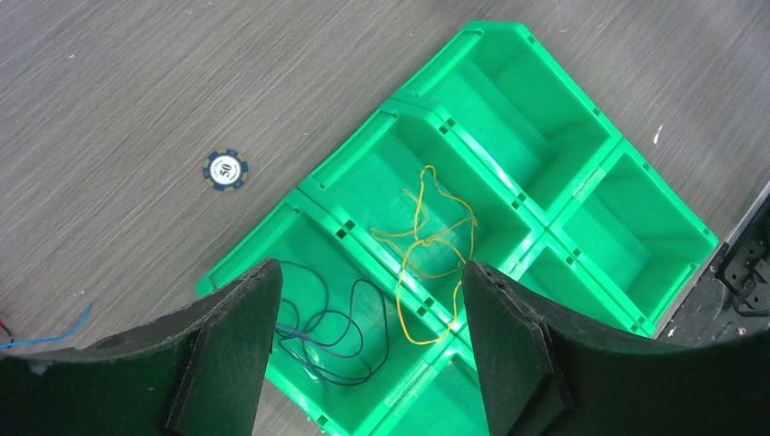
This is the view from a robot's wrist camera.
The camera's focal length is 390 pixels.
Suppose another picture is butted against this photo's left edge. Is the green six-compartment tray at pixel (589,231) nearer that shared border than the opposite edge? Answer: No.
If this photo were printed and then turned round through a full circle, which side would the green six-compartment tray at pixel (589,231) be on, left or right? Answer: Right.
